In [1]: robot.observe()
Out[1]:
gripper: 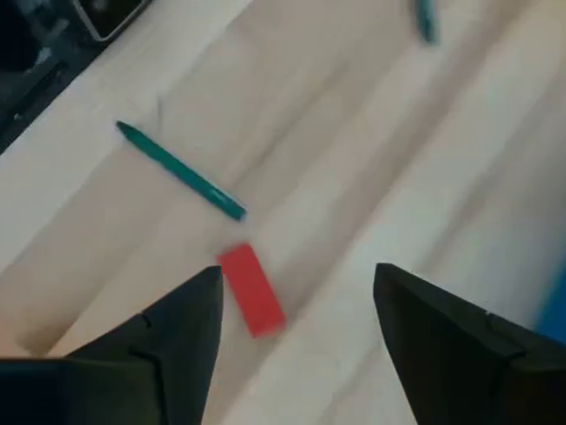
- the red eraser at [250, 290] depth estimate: 0.207 m
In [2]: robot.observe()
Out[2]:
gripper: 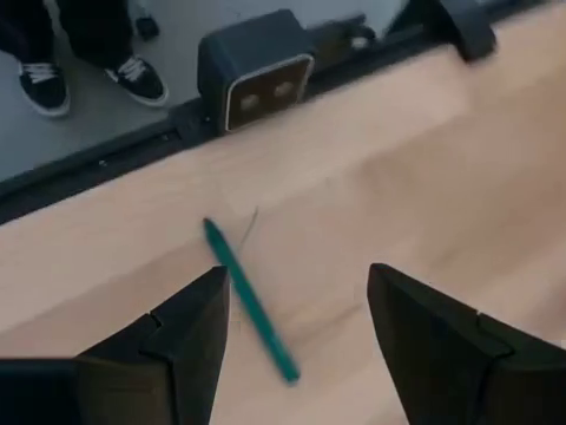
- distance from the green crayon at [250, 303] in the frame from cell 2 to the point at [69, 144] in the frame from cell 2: 0.989 m
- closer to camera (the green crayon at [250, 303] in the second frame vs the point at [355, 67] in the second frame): the green crayon at [250, 303] in the second frame
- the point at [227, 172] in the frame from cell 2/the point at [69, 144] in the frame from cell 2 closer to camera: the point at [227, 172] in the frame from cell 2
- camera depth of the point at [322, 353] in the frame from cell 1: 0.211 m
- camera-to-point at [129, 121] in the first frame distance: 0.212 m
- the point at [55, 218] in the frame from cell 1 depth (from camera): 0.199 m
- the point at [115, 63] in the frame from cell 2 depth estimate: 1.023 m
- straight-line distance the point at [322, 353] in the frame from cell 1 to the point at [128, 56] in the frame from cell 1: 0.202 m
